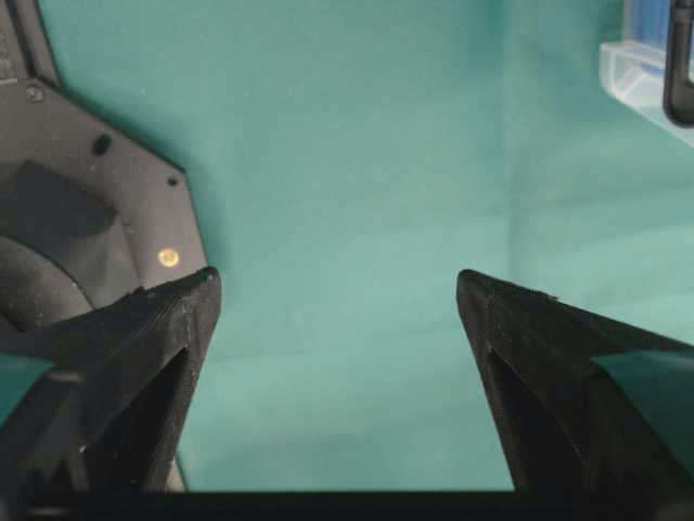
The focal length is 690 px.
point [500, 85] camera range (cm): 38.0
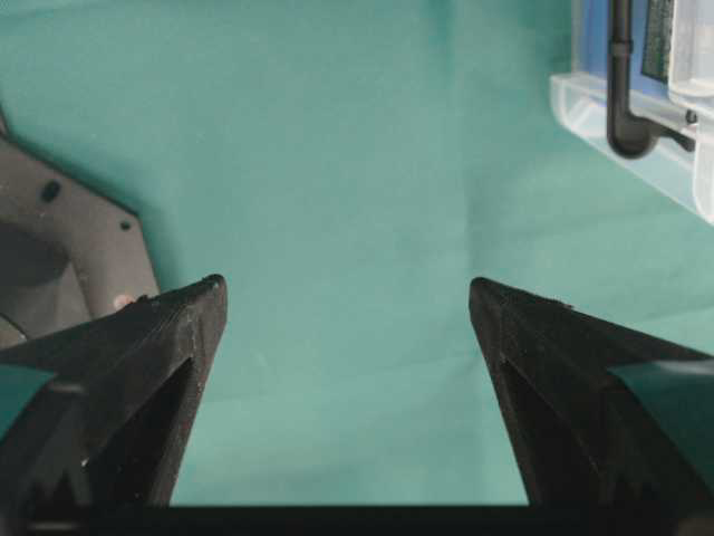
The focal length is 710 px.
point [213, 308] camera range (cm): 15.4
